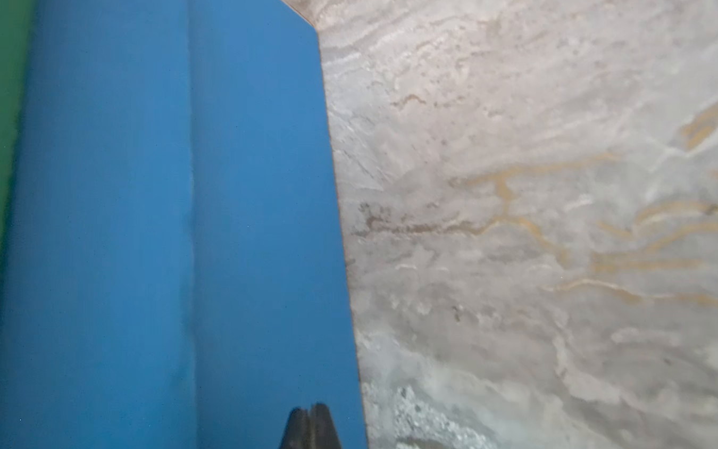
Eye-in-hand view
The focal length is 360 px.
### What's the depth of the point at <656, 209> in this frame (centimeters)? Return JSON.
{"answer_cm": 10.7}

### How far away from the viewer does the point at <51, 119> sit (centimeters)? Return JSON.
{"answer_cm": 6.8}

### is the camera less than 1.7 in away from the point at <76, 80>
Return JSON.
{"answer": false}

